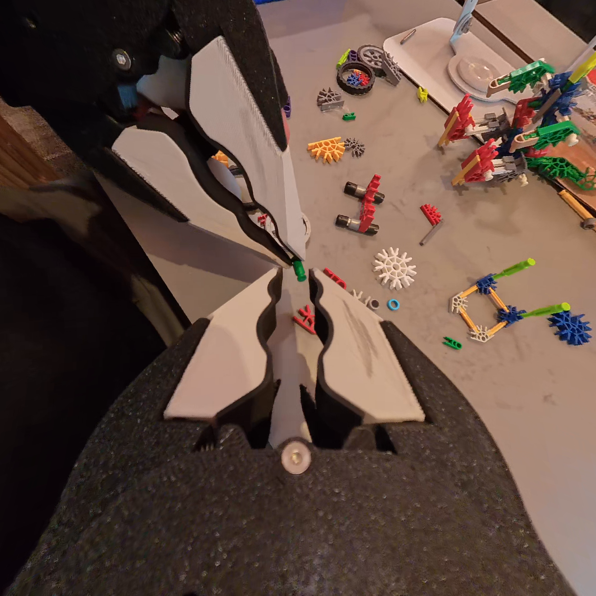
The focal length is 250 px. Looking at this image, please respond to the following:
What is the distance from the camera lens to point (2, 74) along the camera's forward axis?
0.09 metres

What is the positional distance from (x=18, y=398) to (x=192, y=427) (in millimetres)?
123

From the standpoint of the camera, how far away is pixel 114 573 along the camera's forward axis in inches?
1.48

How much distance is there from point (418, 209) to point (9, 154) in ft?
2.88

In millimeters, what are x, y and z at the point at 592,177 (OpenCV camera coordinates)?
(318, -130, 270)

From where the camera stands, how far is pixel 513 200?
0.898 feet

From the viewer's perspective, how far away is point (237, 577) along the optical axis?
38mm

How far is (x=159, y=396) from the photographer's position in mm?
67

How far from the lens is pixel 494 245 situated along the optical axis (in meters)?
0.25

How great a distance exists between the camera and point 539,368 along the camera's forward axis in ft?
0.70

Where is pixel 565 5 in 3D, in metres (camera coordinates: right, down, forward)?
(0.959, -1.052, 0.898)

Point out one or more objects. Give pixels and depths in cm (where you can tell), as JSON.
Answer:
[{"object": "short green rod", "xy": [299, 271], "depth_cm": 15.4}, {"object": "white snowflake-shaped connector", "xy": [394, 267], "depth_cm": 22.0}, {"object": "small blue ring", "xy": [393, 304]}, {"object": "red connector", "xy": [307, 316]}, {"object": "grey table", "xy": [520, 416], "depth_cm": 19.7}]

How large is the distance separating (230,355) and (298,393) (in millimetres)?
111

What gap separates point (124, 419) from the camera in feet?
0.20

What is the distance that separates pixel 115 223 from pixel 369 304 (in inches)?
11.68

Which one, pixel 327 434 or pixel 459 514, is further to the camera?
pixel 327 434

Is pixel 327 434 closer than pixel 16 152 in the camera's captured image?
Yes
